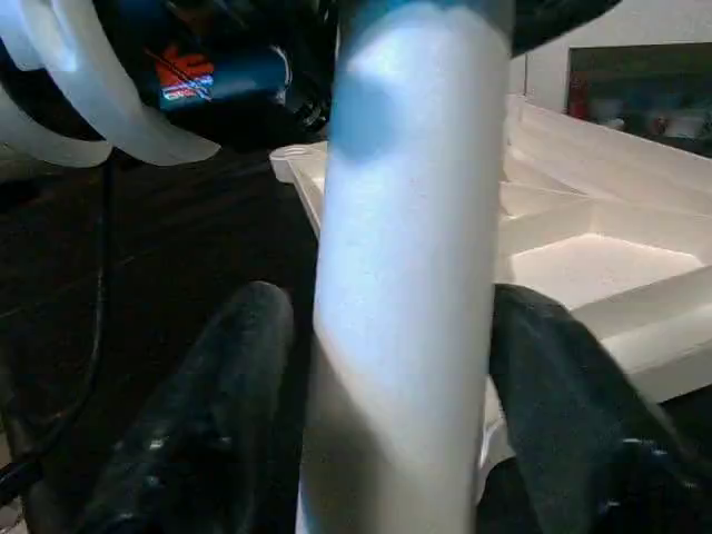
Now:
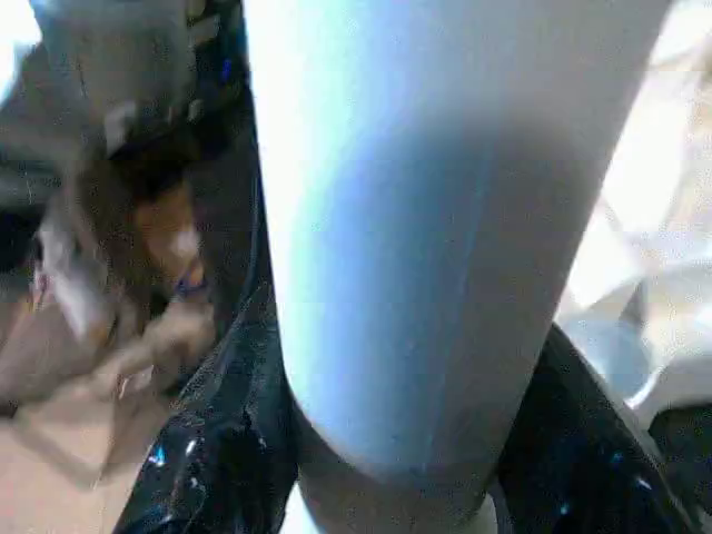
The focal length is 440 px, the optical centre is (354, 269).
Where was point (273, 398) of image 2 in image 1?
on the gripper
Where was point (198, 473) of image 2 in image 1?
on the gripper
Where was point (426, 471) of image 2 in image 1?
out of view
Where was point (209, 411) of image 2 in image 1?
on the gripper
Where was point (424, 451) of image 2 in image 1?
out of view
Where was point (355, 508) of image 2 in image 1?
out of view
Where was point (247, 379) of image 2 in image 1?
on the gripper
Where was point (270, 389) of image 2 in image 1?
on the gripper
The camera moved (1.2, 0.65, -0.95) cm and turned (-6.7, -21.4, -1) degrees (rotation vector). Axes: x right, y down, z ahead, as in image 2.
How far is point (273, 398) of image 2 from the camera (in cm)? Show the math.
In image 1: it moves with the camera, so can't triangulate
Estimated depth ≈ 6.5 cm
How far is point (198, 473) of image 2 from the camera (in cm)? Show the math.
In image 1: it moves with the camera, so can't triangulate
Estimated depth ≈ 5.3 cm
